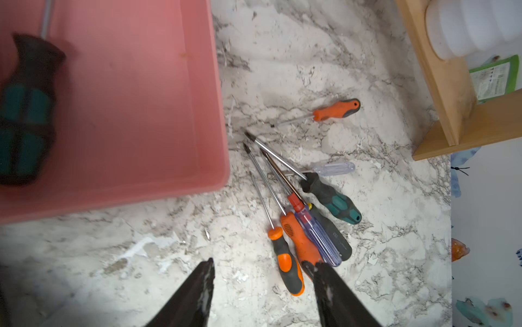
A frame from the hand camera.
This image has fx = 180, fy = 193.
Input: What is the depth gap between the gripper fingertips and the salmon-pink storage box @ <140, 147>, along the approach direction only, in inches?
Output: 4.1 inches
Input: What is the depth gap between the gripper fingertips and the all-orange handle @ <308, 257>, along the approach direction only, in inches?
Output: 3.6 inches
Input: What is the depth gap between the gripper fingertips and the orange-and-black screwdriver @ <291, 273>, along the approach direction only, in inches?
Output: 3.1 inches
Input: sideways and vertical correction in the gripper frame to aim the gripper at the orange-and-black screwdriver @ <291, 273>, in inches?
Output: right by 1.3 inches; down by 4.6 inches
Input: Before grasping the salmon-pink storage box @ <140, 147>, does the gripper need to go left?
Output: yes
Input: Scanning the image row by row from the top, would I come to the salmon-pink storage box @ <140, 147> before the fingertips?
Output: yes
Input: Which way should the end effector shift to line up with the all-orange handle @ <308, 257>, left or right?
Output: right
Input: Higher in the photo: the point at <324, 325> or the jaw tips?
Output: the jaw tips
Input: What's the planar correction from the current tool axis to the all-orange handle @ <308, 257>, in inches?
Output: right by 2.2 inches; down by 4.2 inches
